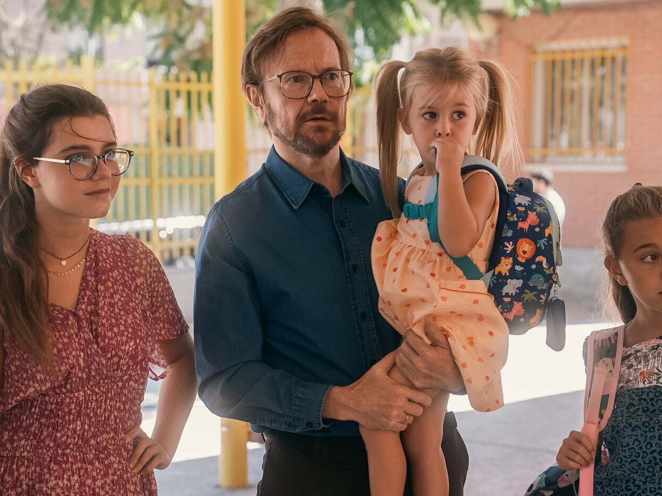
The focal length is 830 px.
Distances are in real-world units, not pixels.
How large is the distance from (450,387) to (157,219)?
23.5 ft

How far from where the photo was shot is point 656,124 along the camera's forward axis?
1198 cm

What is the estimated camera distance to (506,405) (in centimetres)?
564

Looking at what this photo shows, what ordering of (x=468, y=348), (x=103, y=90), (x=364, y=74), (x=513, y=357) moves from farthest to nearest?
1. (x=364, y=74)
2. (x=103, y=90)
3. (x=513, y=357)
4. (x=468, y=348)

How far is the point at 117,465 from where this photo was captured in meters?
2.06

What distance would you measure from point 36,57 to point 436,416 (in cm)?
1884

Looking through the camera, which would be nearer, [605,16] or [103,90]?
[103,90]

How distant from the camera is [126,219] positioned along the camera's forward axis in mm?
9311

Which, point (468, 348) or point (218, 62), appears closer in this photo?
point (468, 348)

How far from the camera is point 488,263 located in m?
2.18

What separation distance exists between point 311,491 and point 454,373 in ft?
1.64

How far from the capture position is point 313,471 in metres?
2.20

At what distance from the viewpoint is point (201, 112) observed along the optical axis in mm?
9015

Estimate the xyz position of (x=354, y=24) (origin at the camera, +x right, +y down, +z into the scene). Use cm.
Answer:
(26, -246, 906)

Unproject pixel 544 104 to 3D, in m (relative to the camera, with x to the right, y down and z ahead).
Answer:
(3.37, -2.27, 13.00)

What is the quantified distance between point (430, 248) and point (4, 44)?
20143mm

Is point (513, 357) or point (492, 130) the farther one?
point (513, 357)

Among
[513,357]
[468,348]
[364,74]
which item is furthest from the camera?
[364,74]

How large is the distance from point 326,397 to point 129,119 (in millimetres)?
7201

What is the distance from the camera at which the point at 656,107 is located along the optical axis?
12.0 m

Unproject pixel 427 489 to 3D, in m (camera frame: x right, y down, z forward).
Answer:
(0.25, 0.63, 2.15)

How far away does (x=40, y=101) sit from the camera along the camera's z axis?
6.64 ft

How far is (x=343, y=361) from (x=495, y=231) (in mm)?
529
